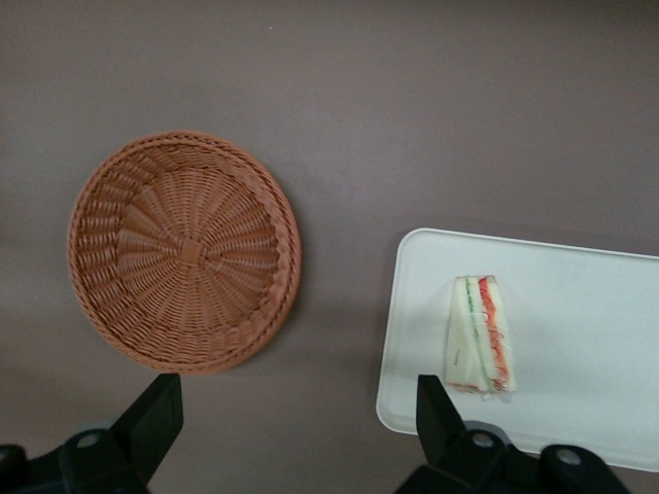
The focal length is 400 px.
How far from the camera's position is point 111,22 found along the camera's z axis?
1.716 feet

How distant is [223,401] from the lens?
54.0 centimetres

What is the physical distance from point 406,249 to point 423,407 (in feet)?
1.24

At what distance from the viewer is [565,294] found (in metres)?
0.49

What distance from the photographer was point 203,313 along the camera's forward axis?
0.52 metres

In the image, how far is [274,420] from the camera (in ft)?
1.76

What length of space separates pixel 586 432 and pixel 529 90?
43.5 centimetres

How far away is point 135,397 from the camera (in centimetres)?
55.1

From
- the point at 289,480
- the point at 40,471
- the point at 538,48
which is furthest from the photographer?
the point at 289,480

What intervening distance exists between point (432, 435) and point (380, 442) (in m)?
0.45

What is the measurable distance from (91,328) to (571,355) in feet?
2.09

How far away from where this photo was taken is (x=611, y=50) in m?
0.47

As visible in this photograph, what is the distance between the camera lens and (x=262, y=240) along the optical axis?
1.666 feet

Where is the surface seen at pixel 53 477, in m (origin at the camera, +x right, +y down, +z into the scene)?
(-0.067, 0.054, 0.096)

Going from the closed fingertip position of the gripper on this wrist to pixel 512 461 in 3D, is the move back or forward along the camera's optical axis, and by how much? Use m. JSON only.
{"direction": "back", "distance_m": 0.063}

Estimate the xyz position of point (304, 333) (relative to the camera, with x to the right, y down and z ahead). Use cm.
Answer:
(-3.7, 10.7, 52.5)

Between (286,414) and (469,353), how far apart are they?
0.25 metres

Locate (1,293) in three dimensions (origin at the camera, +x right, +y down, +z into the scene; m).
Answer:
(-0.465, 0.058, 0.558)

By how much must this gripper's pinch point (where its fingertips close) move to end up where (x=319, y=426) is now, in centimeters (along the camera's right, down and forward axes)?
(-0.5, 18.0, 36.7)

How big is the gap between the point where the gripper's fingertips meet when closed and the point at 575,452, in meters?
0.10

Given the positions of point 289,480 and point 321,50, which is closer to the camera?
point 321,50

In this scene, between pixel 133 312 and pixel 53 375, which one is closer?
pixel 133 312

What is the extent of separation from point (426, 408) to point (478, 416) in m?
0.44

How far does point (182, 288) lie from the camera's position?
0.52 metres

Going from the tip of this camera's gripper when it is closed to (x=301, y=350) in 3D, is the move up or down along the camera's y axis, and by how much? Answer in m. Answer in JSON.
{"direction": "down", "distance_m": 0.077}

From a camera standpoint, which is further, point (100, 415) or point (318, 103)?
point (100, 415)

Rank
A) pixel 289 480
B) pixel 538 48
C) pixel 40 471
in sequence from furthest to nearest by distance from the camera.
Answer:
pixel 289 480 → pixel 538 48 → pixel 40 471
